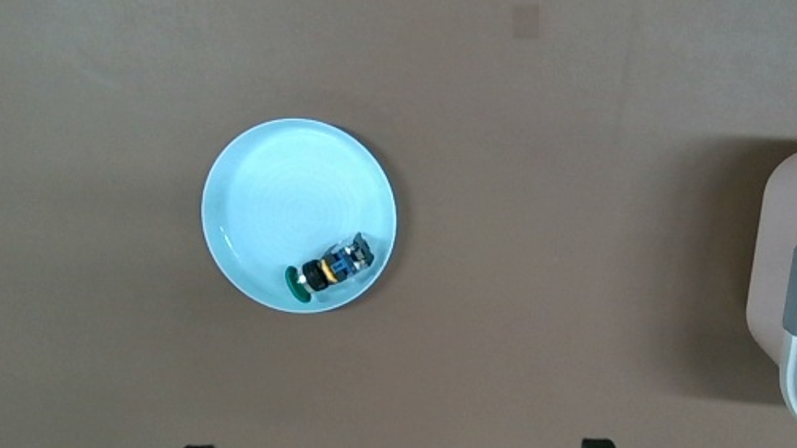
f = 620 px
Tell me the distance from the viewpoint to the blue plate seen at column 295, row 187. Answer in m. 0.583 m
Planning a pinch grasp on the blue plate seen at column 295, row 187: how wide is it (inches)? 7.3 in
